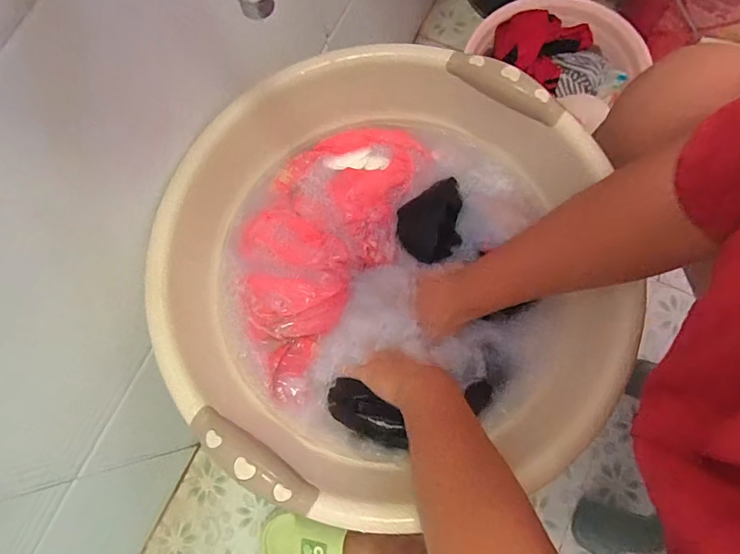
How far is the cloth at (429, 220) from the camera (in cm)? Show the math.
Edges: (437, 181), (437, 263)
Physical size ≈ 8.5 cm
Size in the image = 263 − 181 = 82 px
Focal length ≈ 440 px
Distance from the camera = focal length × physical size ÷ size in the image = 440 × 8.5 ÷ 82 = 45.6 cm
